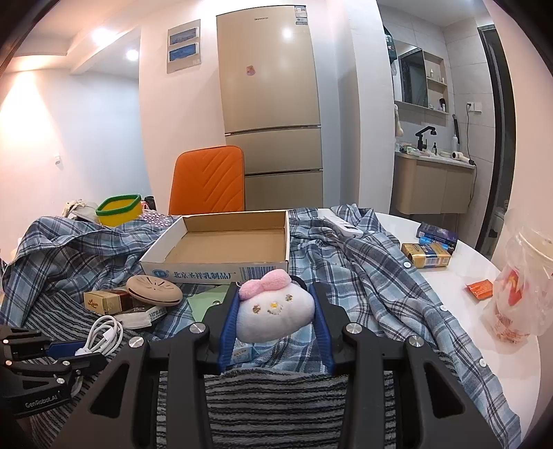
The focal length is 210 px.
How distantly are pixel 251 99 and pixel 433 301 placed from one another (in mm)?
1145

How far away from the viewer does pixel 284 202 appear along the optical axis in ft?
4.00

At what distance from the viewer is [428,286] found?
9.36 inches

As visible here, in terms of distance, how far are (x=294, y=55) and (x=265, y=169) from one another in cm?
68.5

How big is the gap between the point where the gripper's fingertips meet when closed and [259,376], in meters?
0.08

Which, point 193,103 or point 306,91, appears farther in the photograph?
point 193,103

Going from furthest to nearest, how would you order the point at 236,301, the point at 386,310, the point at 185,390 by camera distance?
the point at 386,310 > the point at 236,301 > the point at 185,390

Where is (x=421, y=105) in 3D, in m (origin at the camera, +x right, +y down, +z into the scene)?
(1.223, -1.075, 1.229)

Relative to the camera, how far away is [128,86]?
2.09 metres

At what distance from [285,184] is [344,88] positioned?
871mm

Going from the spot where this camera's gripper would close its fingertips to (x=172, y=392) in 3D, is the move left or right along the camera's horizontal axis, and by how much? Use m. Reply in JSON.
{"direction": "left", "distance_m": 0.031}

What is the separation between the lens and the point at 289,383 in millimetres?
129

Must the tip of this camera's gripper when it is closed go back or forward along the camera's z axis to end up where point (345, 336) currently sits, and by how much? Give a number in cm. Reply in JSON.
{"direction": "back", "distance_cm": 5.7}

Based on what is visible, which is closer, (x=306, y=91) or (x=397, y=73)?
(x=306, y=91)

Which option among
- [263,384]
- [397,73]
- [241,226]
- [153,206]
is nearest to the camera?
[263,384]

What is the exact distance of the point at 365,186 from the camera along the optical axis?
1.23 meters

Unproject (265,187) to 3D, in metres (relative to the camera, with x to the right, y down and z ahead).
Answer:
(-0.062, -0.258, 1.179)

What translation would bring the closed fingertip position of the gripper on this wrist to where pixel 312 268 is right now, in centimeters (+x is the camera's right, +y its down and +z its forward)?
(5.5, 1.7, 19.1)

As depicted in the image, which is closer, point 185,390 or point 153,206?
point 185,390

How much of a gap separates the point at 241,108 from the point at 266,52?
1.194ft

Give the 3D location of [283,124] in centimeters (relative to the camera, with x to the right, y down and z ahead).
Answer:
(3.9, -57.6, 102.0)

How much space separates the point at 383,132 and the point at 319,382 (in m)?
1.33

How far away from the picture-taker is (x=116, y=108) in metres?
2.04

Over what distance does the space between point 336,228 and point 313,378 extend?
0.29m

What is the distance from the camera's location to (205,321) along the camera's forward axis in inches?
3.22

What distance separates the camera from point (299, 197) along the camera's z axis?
3.941 ft

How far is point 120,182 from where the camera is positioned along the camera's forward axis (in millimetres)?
2472
